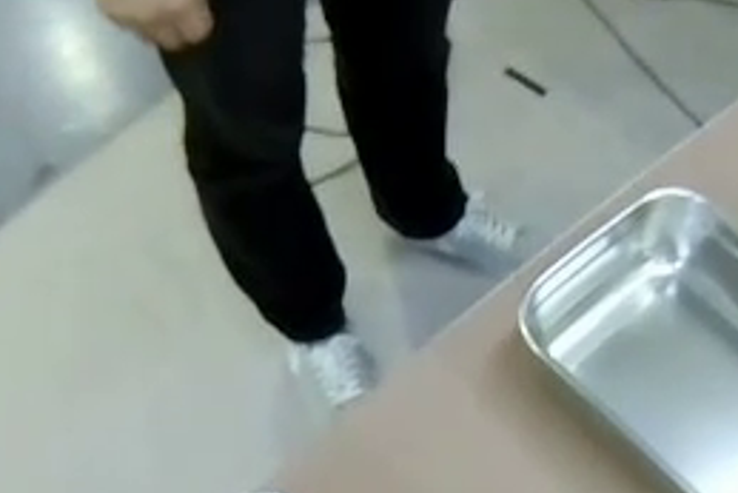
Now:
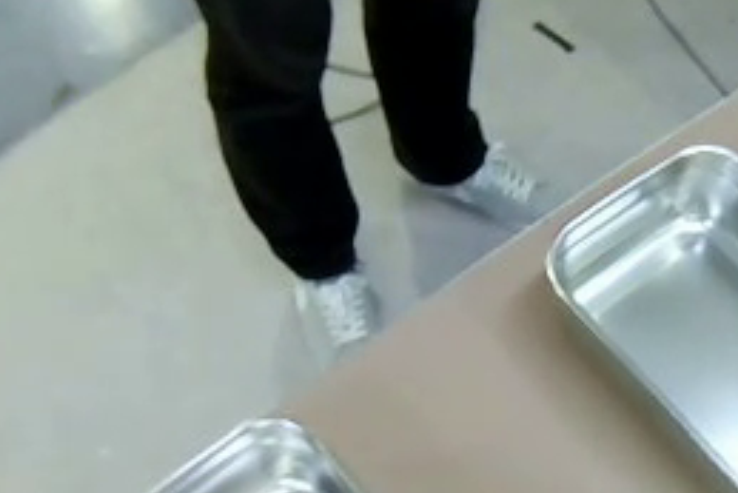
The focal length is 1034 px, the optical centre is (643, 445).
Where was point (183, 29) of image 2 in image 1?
[159, 101]
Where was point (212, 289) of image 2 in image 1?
[205, 358]
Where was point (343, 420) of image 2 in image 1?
[332, 488]
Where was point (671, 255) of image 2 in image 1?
[643, 299]
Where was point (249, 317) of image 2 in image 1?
[244, 383]
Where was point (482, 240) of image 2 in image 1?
[467, 292]
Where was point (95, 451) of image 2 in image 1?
out of view
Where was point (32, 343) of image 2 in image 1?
[31, 423]
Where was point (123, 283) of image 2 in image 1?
[117, 358]
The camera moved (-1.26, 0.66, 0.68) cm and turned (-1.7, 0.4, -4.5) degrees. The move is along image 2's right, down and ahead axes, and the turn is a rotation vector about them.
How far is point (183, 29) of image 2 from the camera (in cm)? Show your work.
Match in image 1: (159, 101)
Lens distortion: too large to triangulate
Depth: about 165.8 cm
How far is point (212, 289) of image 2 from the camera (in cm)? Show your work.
Match in image 1: (205, 358)
Lens distortion: too large to triangulate
Depth: about 151.2 cm
